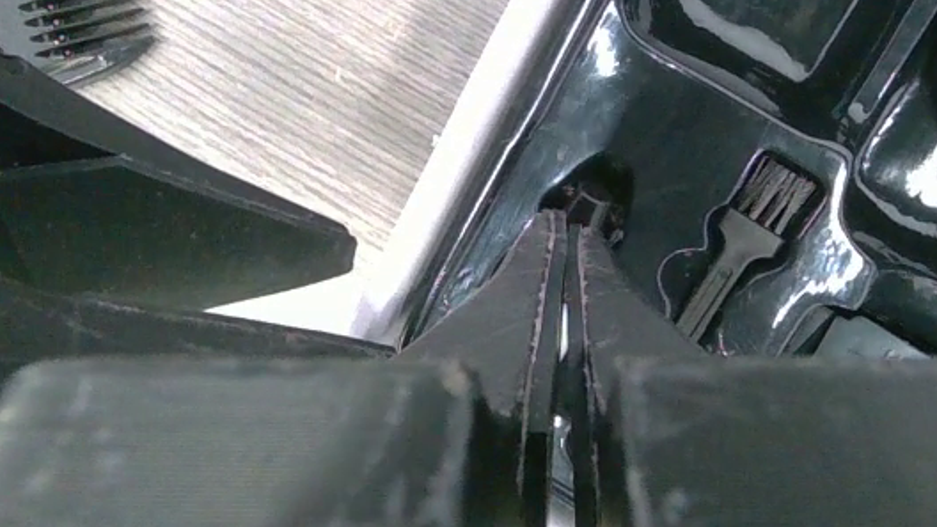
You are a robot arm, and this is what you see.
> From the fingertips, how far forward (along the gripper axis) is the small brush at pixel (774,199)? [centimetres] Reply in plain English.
The small brush at pixel (774,199) lies ahead of the gripper tips, along the gripper axis, by 0.6 centimeters.
